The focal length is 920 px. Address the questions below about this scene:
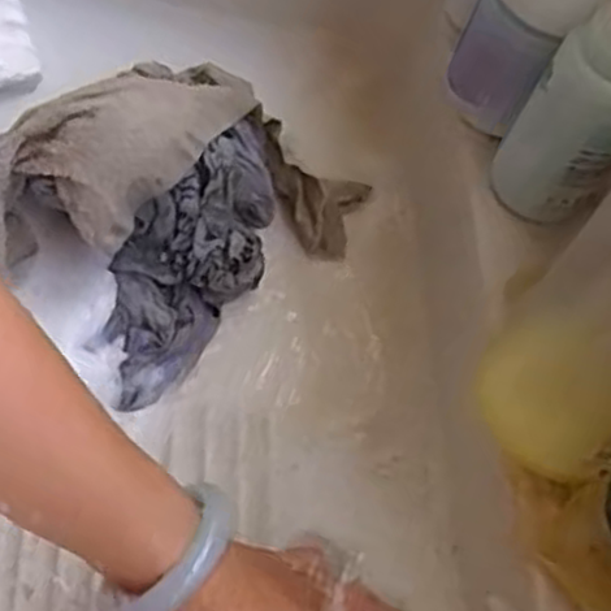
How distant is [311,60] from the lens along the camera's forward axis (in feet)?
2.405

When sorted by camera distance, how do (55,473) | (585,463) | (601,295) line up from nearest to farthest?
(55,473) → (601,295) → (585,463)

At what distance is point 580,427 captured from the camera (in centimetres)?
45.5

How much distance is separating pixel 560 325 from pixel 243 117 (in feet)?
0.860

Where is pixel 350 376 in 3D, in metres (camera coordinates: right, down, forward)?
(0.029, 0.045, 0.619)

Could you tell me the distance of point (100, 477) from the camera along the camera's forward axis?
357 mm

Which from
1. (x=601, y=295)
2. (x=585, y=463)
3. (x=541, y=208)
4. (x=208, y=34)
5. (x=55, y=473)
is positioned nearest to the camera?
(x=55, y=473)

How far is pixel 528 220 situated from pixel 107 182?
0.257 m

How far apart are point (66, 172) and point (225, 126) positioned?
0.109 m

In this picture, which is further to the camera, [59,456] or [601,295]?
[601,295]

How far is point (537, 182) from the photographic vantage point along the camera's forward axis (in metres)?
0.547

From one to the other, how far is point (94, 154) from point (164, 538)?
0.240 m

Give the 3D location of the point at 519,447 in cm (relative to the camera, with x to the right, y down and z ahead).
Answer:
(10.8, 7.1, 49.3)

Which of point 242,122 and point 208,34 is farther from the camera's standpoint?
point 208,34

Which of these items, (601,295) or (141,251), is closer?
(601,295)

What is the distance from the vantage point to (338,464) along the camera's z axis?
0.589 metres

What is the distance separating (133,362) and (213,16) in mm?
313

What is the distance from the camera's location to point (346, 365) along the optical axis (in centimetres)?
62.3

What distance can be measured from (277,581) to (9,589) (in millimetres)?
166

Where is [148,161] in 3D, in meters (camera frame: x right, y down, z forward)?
(-0.093, -0.085, 0.531)

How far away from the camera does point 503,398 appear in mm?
494

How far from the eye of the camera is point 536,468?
495 millimetres

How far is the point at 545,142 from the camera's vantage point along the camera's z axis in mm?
526
